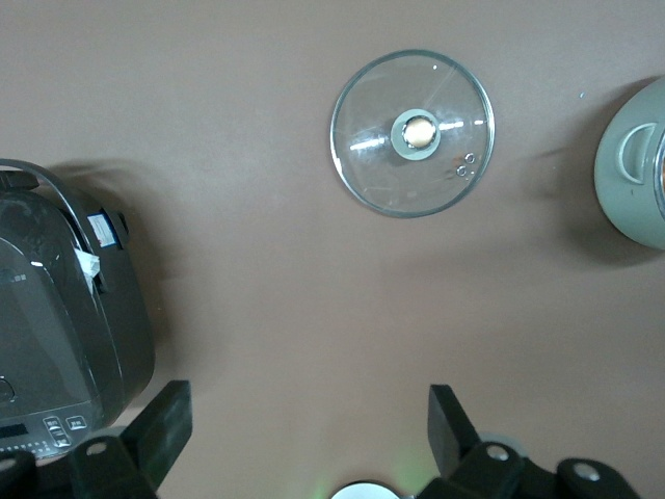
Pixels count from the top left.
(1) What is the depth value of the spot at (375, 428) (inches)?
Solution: 27 inches
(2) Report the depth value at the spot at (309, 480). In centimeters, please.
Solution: 71 centimeters
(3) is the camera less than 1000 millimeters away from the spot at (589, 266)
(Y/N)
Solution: Y
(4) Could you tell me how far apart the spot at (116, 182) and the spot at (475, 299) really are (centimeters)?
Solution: 59 centimeters
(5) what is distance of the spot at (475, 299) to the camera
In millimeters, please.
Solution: 643 millimeters
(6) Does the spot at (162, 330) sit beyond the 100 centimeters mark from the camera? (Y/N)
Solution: N
